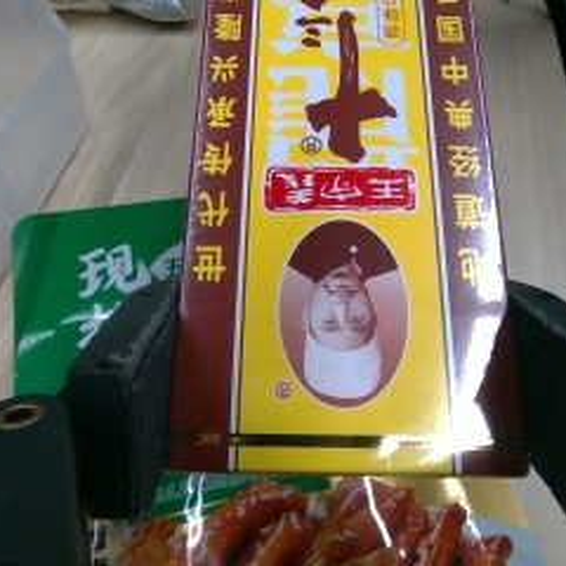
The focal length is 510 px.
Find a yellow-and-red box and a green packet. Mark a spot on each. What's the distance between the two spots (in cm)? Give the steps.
Yellow-and-red box: pixel (345, 354), depth: about 8.1 cm
Green packet: pixel (93, 253), depth: about 21.1 cm
Gap across the image: about 9.3 cm
Depth gap = 21.1 - 8.1 = 13.0 cm
Distance = sqrt(gap across the image^2 + depth gap^2) = sqrt(9.3^2 + 13.0^2) = 16.0 cm
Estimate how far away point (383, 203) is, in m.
0.088
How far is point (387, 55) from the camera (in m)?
0.098
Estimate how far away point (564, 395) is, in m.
0.069
